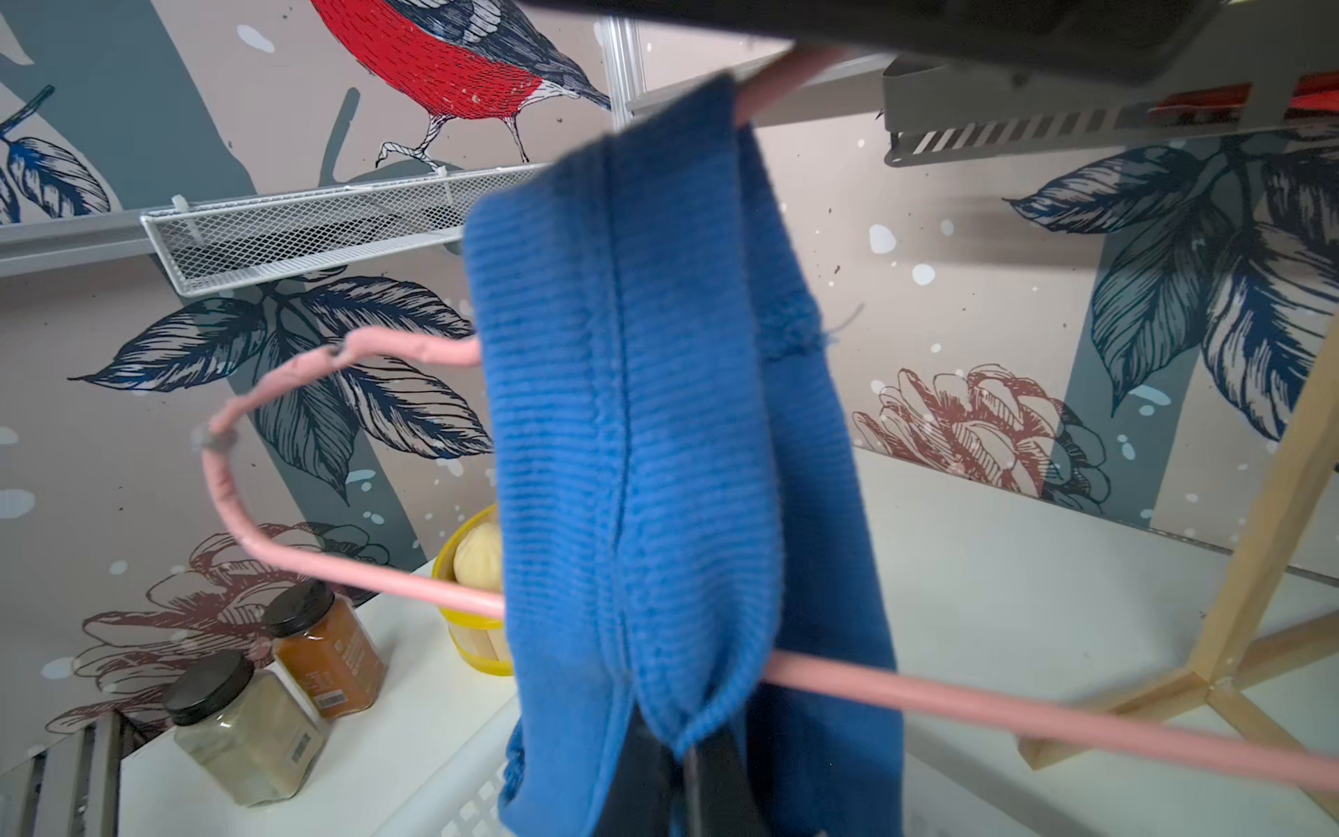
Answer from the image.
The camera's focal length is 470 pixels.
[request] in camera coordinates (x right, y down, z forward), what is the position of the jar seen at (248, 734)? use mm.
[reply] (-287, 202, 317)
